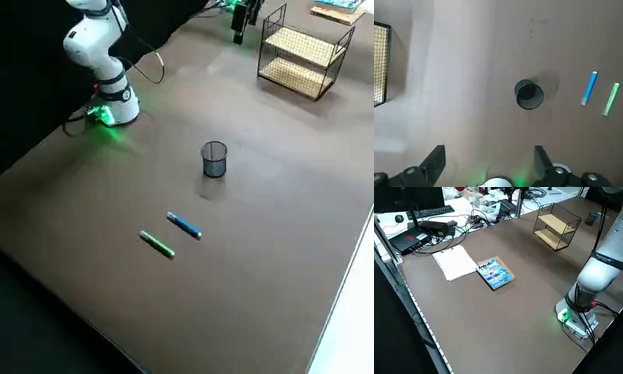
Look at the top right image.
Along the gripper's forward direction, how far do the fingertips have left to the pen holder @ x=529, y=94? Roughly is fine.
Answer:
approximately 40 centimetres
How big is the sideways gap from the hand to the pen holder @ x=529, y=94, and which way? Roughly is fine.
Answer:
12 centimetres to the right
